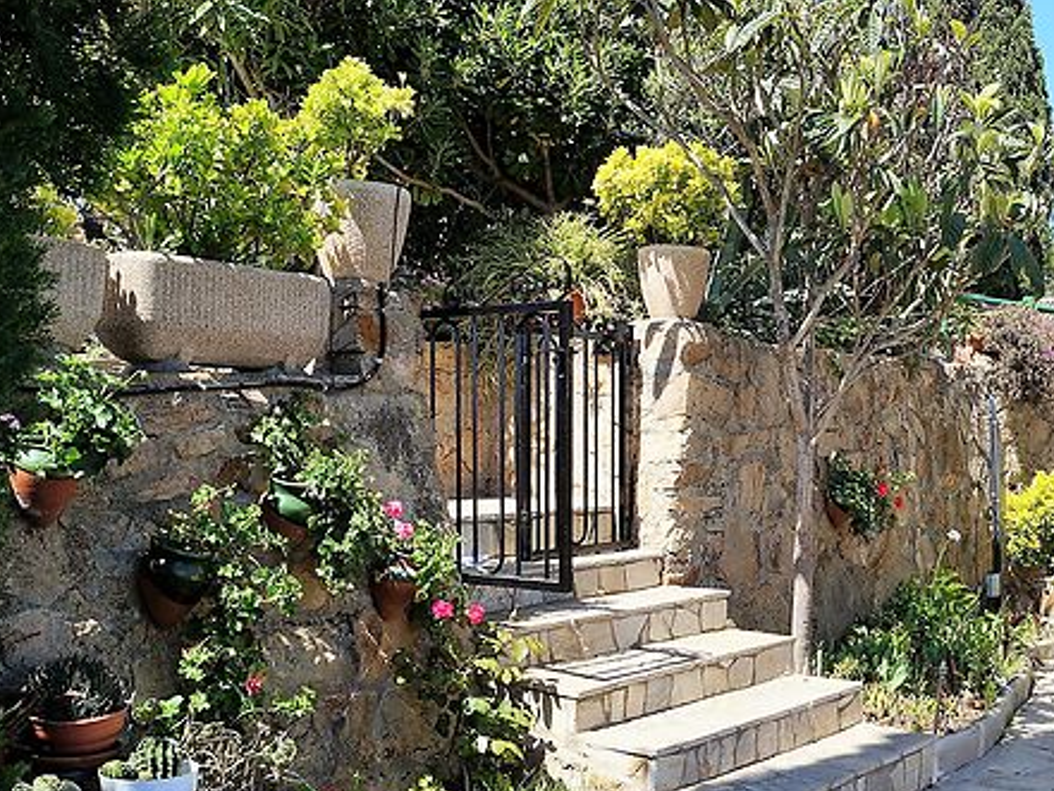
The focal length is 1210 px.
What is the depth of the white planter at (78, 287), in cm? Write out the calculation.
Edge pixels: (72, 239), (72, 350)
Actual size ~ 31.6 cm
Apparent size = 350 - 239 = 111 px
Depth = focal length * actual size / apparent size = 1210 * 31.6 / 111 = 344.5 cm
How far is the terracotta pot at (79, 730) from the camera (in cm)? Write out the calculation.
Edge pixels: (31, 733), (128, 724)
Actual size ~ 25.9 cm
Apparent size = sqrt((128 - 31)**2 + (733 - 724)**2) = 97 px
Depth = focal length * actual size / apparent size = 1210 * 25.9 / 97 = 323.1 cm
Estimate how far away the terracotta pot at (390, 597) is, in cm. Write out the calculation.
Edge pixels: (370, 592), (416, 592)
Actual size ~ 16.8 cm
Apparent size = 416 - 370 = 46 px
Depth = focal length * actual size / apparent size = 1210 * 16.8 / 46 = 441.9 cm
